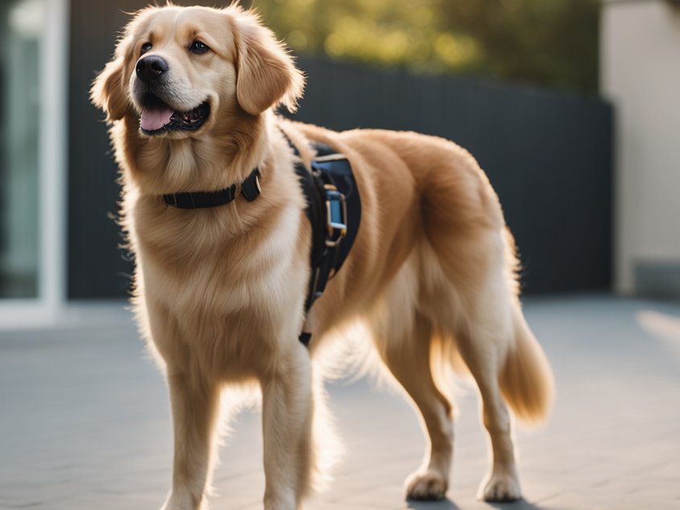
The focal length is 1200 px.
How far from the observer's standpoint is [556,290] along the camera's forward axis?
15.6 meters

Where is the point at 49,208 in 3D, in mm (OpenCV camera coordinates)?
(-2597, -417, 10713)

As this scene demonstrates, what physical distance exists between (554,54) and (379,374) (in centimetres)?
3092

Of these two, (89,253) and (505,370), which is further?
(89,253)

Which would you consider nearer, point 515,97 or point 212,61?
point 212,61

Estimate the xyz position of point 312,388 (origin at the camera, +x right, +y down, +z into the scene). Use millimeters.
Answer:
(-84, 404, 3627)

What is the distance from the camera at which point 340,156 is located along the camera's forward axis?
3.99 meters

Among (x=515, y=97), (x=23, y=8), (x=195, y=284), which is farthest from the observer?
(x=515, y=97)

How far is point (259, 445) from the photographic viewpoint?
5.22 metres

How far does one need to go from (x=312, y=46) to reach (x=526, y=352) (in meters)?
29.3

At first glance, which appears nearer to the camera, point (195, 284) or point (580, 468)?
point (195, 284)

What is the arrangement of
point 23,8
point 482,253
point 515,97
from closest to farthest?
point 482,253, point 23,8, point 515,97

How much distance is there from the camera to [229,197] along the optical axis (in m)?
3.47

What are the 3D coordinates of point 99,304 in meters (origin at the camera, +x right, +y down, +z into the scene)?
(-2.18, 0.45, 10.87)

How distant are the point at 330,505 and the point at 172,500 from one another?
665 mm

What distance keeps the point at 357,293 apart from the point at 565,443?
167cm

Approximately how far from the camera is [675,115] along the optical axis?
16.1 metres

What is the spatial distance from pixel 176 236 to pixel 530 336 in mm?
1621

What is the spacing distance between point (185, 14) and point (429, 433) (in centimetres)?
181

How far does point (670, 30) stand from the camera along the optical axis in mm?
16142

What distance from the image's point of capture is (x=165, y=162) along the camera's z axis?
11.4ft

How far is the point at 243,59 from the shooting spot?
355cm

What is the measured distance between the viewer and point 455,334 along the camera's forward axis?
14.3 ft
